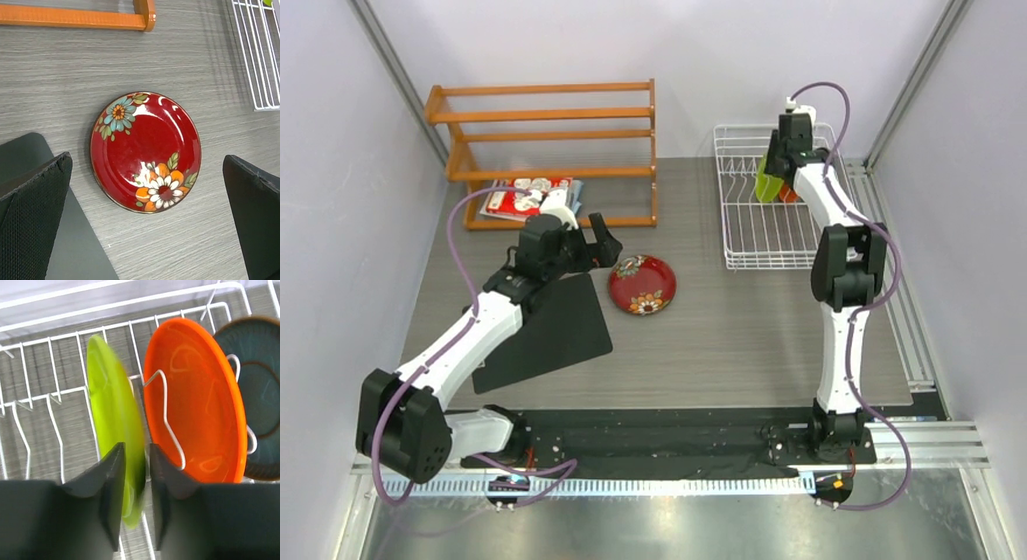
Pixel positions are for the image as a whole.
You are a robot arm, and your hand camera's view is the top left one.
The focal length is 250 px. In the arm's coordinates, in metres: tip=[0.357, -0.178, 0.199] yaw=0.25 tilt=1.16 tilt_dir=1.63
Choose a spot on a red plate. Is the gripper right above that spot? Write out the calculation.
Red plate: pixel (145, 151)
Going straight down, the gripper lands at: (93, 174)
Error right in the image ≈ 0.068 m
Error up in the image ≈ 0.030 m
Image right, in the arm's axes = (cos(yaw), sin(yaw)) = (cos(0.25), sin(0.25)) = (0.969, 0.247)
Image up, in the arm's axes = (-sin(yaw), cos(yaw)) = (-0.247, 0.969)
Move = error right × image right + error up × image up = 0.068 × (0.969, 0.247) + 0.030 × (-0.247, 0.969) = (0.058, 0.046) m
Target = tip + move = (0.357, -0.178) + (0.058, 0.046) = (0.415, -0.132) m
Length of the move = √(0.058² + 0.046²) = 0.074 m
Lined up (within 0.02 m)? 0.074 ≥ 0.02, so no
